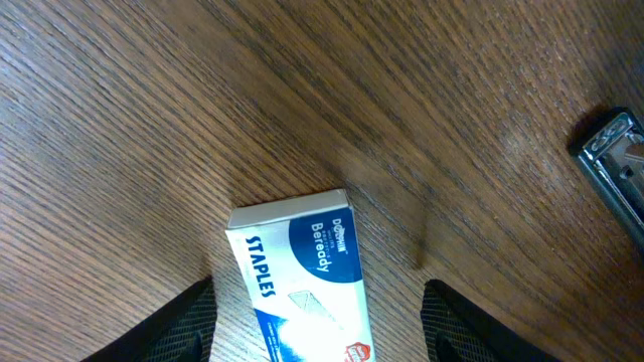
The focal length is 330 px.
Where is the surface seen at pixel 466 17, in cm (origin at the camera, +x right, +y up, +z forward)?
(3.7, 4.2, 8.2)

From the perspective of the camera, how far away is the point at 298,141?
86 mm

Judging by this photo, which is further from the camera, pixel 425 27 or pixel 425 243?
pixel 425 243

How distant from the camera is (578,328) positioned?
0.126 meters

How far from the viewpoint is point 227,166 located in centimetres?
8.6

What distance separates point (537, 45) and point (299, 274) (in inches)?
3.45

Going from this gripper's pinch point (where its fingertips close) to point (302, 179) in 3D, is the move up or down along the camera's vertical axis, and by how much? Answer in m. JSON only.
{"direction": "up", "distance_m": 0.034}

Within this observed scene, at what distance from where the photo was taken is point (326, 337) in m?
0.089

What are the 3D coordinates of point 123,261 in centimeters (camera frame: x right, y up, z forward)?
(-5.6, -2.2, 9.1)

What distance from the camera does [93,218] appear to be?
8.6 centimetres

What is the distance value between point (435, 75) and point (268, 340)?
83 millimetres

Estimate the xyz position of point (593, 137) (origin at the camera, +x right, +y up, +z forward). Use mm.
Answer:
(77, 13, 92)

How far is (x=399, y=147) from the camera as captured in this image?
9.1 centimetres

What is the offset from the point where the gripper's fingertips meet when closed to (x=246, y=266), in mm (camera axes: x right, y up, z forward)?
(-18, 13, -14)

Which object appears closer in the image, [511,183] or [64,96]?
[64,96]

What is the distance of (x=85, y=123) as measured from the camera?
0.078 m

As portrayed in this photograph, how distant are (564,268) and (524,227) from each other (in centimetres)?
2.6

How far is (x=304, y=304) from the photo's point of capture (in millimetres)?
84

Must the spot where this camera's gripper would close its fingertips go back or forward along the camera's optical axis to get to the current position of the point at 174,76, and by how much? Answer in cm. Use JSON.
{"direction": "back", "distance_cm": 1.8}

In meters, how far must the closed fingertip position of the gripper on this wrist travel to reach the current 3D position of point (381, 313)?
0.027

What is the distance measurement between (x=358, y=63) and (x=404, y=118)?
1.9 centimetres

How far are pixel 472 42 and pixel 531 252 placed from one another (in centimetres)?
7.3

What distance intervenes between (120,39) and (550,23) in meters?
0.108

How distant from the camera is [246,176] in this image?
0.287 ft

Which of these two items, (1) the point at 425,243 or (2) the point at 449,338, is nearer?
(2) the point at 449,338
